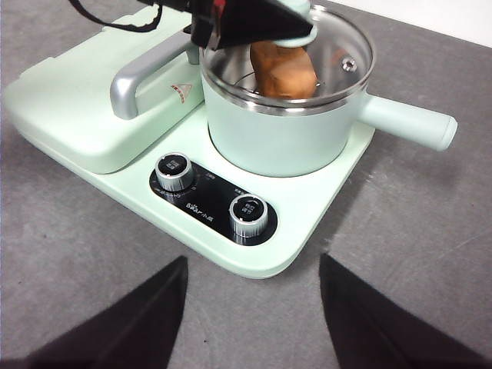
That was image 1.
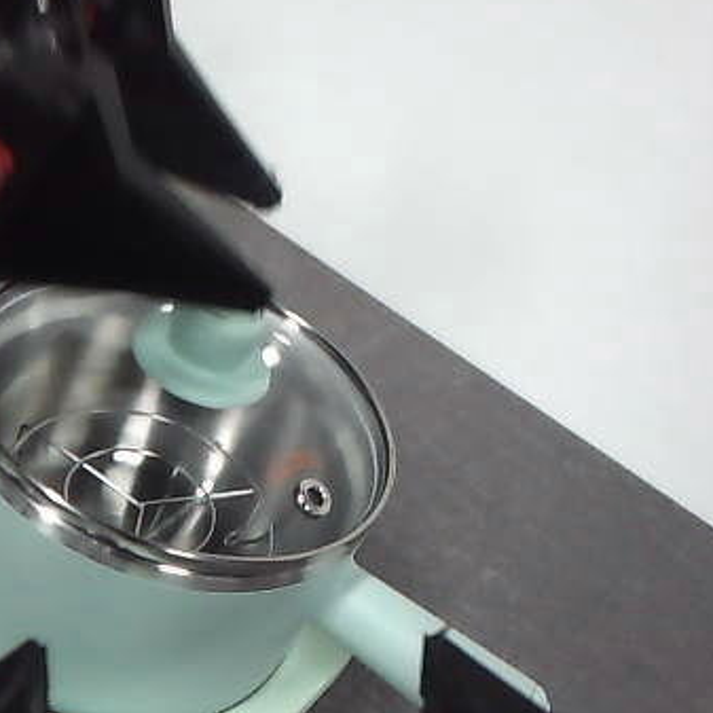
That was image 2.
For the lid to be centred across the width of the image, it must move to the right.
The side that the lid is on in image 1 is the right.
